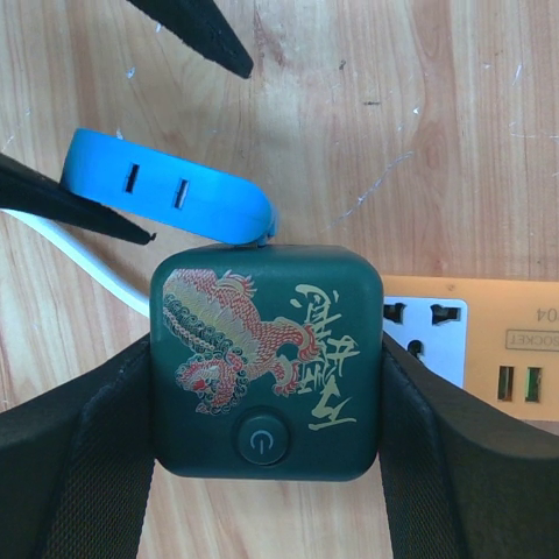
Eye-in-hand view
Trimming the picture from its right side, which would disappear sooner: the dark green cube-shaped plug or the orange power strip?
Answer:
the orange power strip
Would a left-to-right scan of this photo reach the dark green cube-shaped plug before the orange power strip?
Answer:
yes
